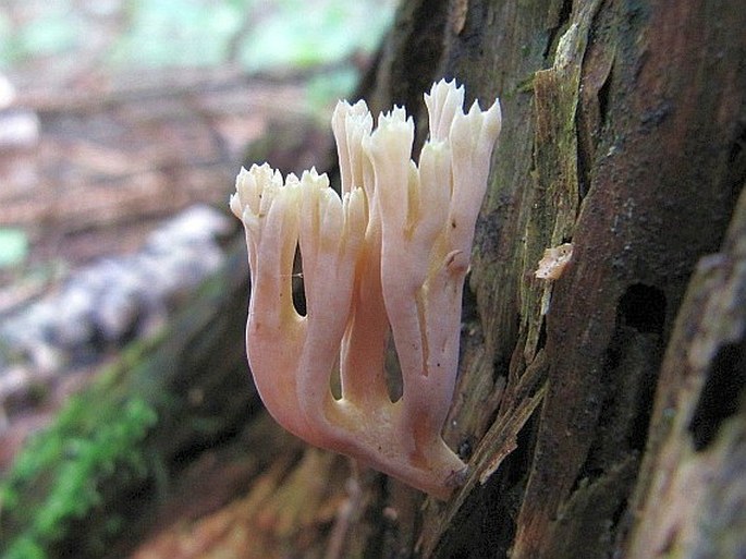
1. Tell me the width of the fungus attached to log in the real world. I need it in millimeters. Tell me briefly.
roughly 35 millimeters
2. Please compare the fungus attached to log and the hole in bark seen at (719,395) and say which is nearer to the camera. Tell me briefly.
The hole in bark.
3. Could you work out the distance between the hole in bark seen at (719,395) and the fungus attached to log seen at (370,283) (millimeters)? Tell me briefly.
About 67 millimeters apart.
